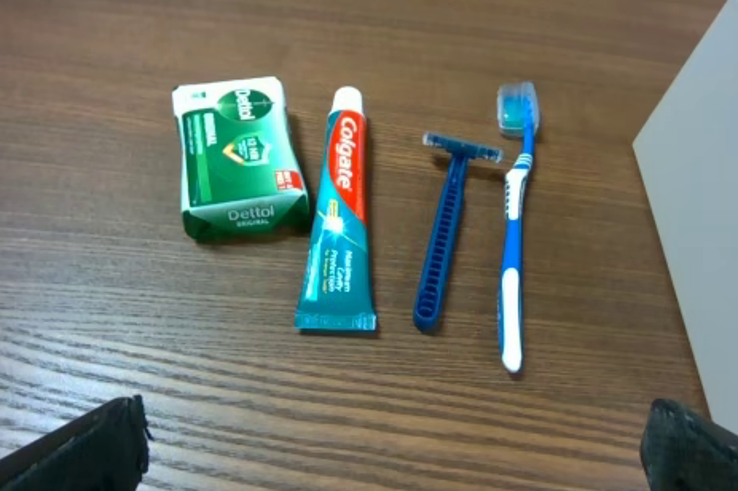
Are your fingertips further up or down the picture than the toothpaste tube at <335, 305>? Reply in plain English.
The fingertips are further down in the picture.
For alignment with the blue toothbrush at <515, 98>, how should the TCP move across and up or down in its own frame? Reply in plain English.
Translate 7.3 centimeters right and 1.0 centimeters up.
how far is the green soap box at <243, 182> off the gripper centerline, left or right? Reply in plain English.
It's 7.0 centimeters left.
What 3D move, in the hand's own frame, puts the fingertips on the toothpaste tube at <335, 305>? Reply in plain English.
Go 2.7 centimeters left, 5.2 centimeters down and 11.9 centimeters forward.
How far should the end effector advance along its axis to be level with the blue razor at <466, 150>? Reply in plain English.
Close to 20.6 centimeters.
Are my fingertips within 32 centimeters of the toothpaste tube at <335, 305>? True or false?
true
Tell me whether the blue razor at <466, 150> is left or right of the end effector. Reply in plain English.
I'm going with right.
